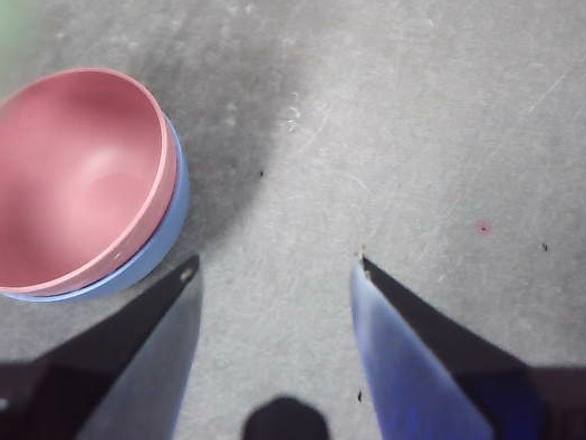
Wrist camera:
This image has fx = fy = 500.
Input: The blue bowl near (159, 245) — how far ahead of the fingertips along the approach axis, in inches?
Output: Looking down the gripper's axis, the fingertips are behind the blue bowl near (159, 245) by 5.9 in.
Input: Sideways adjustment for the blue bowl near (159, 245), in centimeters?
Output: I need to move sideways to line up with the blue bowl near (159, 245), and the move is 7.1 cm left.
